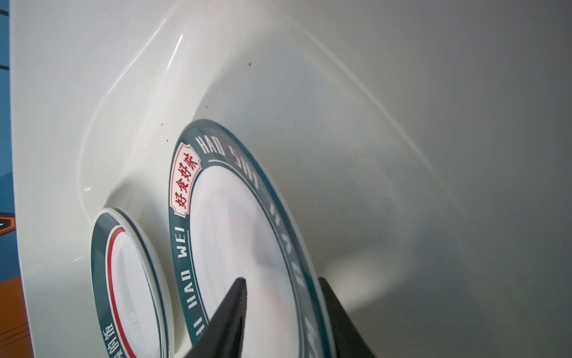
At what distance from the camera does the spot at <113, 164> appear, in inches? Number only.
8.9
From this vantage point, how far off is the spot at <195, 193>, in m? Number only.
0.161
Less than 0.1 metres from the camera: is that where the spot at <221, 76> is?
no
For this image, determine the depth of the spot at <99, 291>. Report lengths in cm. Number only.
28.8
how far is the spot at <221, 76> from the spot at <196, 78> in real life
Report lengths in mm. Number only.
30
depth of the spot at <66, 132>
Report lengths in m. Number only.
0.182
